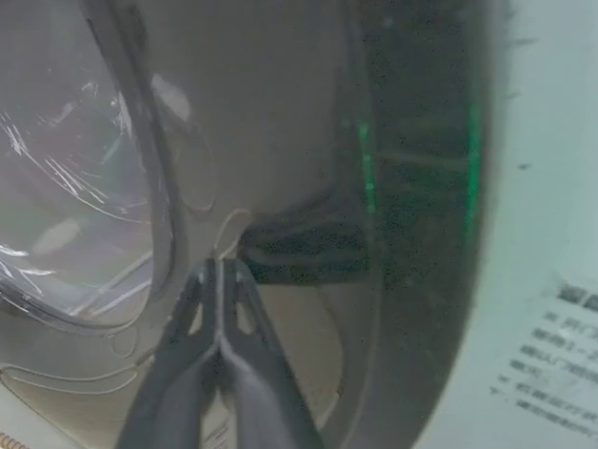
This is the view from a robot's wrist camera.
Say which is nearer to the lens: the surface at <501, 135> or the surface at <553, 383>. the surface at <501, 135>
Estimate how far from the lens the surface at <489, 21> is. 8 cm
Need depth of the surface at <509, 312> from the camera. 12 cm
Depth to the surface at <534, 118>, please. 9 cm
